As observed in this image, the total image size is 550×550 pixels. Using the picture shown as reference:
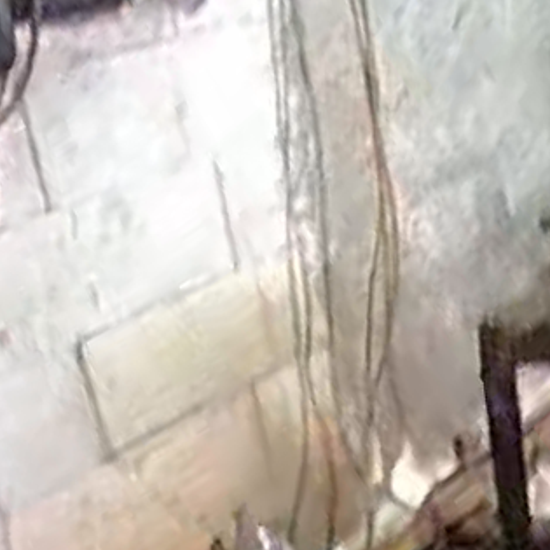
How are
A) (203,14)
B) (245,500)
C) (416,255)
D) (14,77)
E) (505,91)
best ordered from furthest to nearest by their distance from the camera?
1. (505,91)
2. (416,255)
3. (245,500)
4. (203,14)
5. (14,77)

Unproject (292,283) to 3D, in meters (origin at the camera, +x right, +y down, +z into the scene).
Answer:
(0.031, 0.016, 2.092)

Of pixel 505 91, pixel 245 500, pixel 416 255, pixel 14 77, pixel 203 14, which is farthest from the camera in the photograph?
pixel 505 91

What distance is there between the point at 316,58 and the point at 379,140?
0.19 meters

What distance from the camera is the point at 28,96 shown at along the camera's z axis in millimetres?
1576

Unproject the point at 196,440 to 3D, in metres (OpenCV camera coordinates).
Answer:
(-0.131, 0.278, 2.006)

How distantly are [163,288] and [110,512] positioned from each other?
367mm

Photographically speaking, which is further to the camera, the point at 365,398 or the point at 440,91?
the point at 440,91

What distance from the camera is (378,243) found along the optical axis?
2.19 m

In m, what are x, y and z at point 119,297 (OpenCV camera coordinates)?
(-0.239, 0.036, 1.866)

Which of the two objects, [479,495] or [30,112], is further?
[479,495]

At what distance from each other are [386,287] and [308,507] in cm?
42.7

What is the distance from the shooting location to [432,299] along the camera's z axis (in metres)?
2.38

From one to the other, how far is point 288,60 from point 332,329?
0.48 meters

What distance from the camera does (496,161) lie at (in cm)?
277.4

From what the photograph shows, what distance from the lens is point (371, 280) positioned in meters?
2.19

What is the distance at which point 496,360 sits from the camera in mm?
1587

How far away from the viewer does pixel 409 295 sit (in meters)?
2.28

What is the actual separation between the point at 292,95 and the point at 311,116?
4.8 centimetres

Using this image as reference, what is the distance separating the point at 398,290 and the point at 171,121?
1.829 feet

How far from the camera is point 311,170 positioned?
6.862ft

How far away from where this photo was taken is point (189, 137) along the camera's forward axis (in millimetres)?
1955
